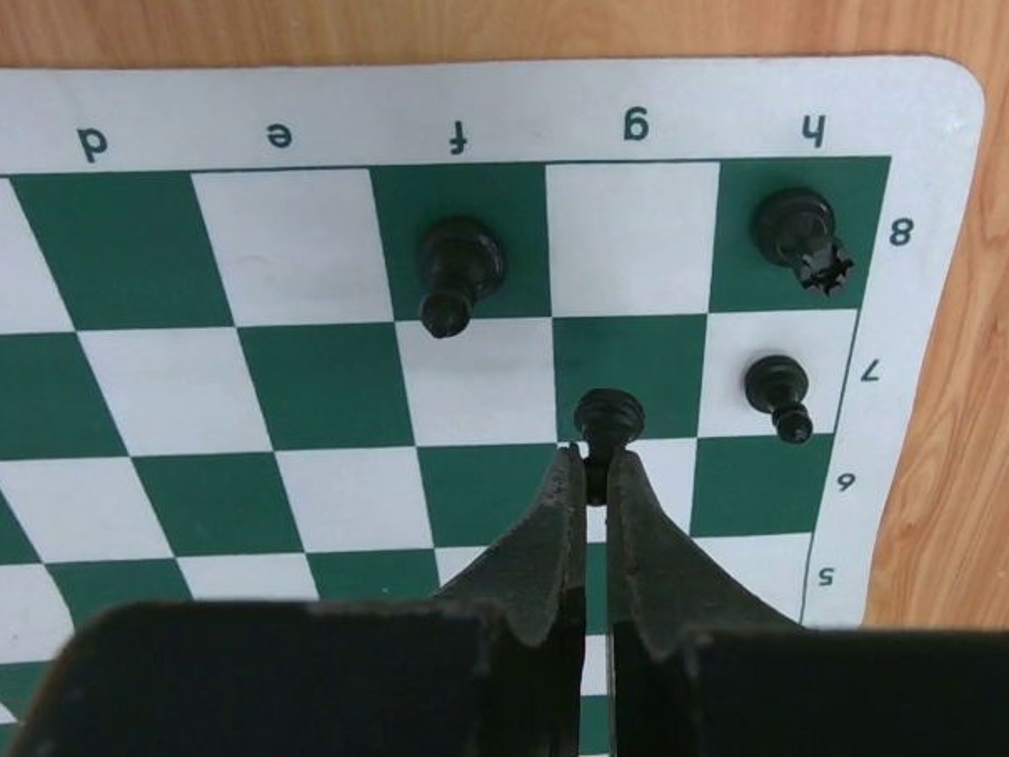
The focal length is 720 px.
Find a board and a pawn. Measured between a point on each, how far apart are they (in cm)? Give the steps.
Board: pixel (194, 424), depth ≈ 18.2 cm
Pawn: pixel (778, 382), depth ≈ 17.5 cm
Gap across the image ≈ 14.7 cm
Depth gap = 18.2 - 17.5 = 0.7 cm
Distance = √(gap across the image² + depth gap²) = √(14.7² + 0.7²) = 14.7 cm
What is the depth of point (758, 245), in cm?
16.2
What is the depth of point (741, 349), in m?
0.179
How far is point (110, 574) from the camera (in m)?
0.208
